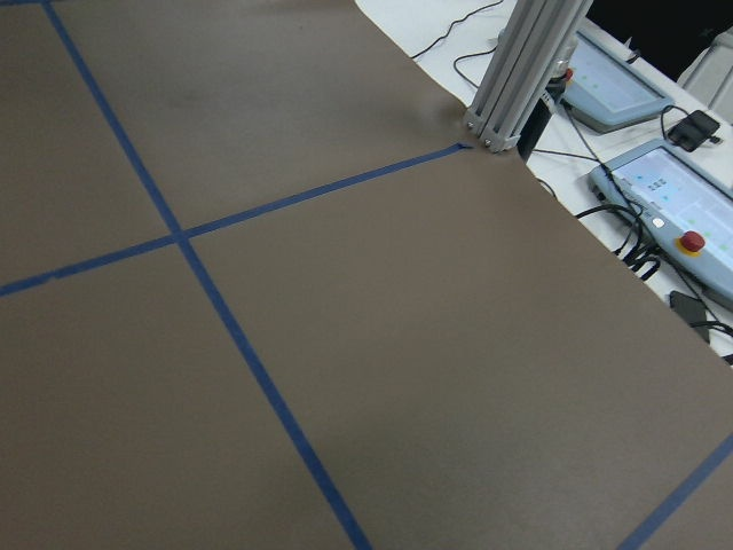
camera distance difference the spot at pixel (625, 119) vs the spot at pixel (379, 409): 50.8 centimeters
distant one of the spot at pixel (692, 163), the spot at pixel (414, 367): The spot at pixel (692, 163)
the spot at pixel (506, 444) depth value: 41.2 centimeters
extra camera distance the spot at pixel (214, 50) compared to the spot at pixel (544, 426): 20.8 centimeters
measured distance the spot at pixel (214, 50) to the spot at pixel (692, 163): 75.7 centimeters
